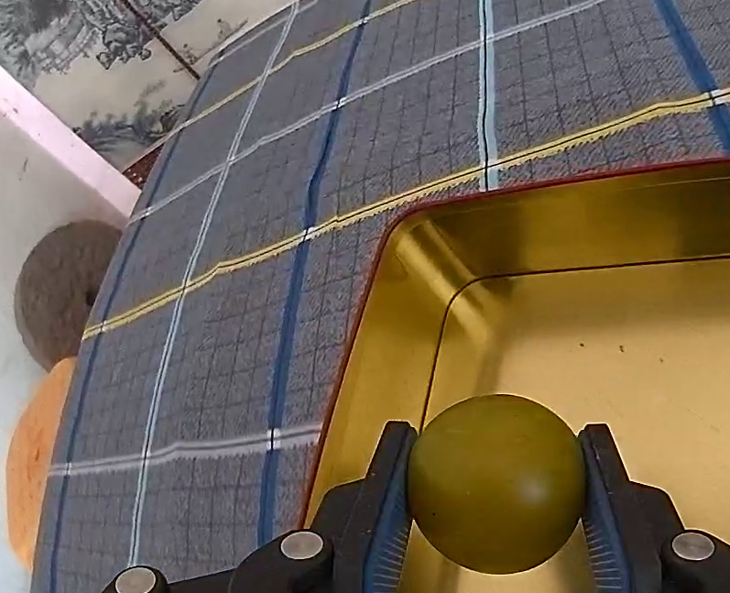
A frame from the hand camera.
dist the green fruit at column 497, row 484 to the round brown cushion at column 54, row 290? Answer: approximately 1594 mm
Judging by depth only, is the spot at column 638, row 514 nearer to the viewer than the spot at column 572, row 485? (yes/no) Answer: yes
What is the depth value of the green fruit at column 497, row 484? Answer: approximately 94 mm
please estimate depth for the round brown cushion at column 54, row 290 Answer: approximately 1407 mm
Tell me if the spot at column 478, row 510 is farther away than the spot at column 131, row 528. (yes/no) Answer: no
